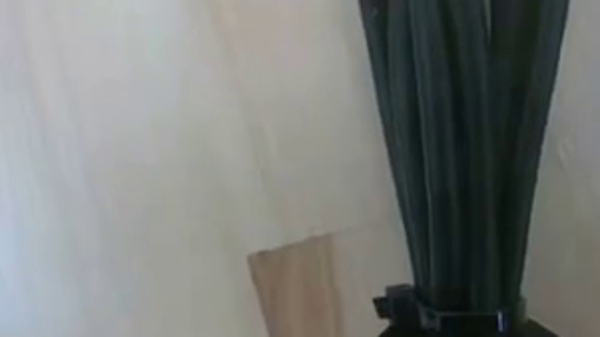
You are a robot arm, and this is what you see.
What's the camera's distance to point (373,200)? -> I'd estimate 9.9 centimetres.
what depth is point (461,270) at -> Its depth is about 8.5 centimetres.
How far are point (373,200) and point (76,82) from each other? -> I get 5.4 centimetres.
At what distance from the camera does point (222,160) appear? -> 10.9 centimetres, roughly.
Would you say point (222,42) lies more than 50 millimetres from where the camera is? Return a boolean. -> True
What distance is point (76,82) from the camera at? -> It's about 11.6 centimetres away.
